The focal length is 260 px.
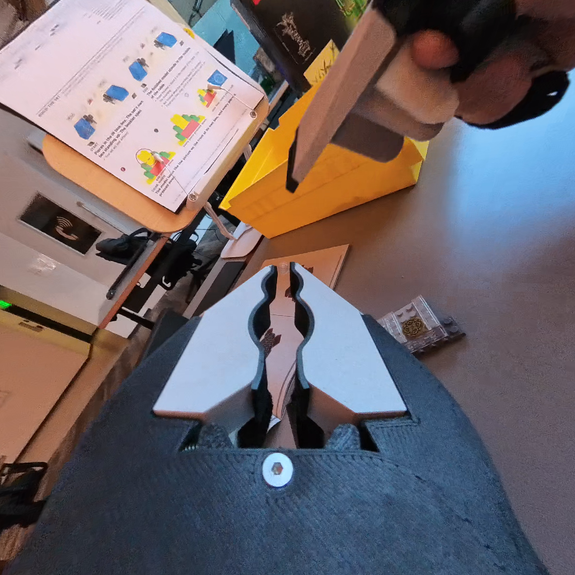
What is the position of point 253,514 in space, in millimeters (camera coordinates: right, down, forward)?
(-6, 39, 44)

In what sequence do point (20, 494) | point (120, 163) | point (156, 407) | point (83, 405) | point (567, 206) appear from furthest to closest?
1. point (83, 405)
2. point (20, 494)
3. point (120, 163)
4. point (567, 206)
5. point (156, 407)

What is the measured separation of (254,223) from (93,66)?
0.346m

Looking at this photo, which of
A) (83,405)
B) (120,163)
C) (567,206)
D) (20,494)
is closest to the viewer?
(567,206)

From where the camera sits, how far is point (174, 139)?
1.414 feet

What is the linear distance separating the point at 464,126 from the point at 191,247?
8.163 ft

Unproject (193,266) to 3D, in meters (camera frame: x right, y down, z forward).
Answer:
(-1.060, -0.242, 2.882)

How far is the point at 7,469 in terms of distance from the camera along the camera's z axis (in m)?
1.985

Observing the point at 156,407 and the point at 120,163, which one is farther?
the point at 120,163

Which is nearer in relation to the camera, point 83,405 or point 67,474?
point 67,474

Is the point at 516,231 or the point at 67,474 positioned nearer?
the point at 67,474

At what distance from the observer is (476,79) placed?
5.39 inches

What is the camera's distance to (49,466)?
342.0 centimetres

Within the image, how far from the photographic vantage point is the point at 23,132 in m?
3.249

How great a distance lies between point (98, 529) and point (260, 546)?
0.027 meters

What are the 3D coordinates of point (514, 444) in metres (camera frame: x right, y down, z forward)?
(0.109, 0.076, 0.125)

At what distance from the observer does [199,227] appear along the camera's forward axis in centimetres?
440.1

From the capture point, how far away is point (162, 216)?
41.7cm

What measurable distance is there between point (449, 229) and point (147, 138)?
1.507 feet

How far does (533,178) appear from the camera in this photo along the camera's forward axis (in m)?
0.191

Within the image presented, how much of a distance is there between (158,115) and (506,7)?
1.565ft

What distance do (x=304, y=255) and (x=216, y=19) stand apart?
220.80 inches

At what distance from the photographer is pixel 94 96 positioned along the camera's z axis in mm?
401
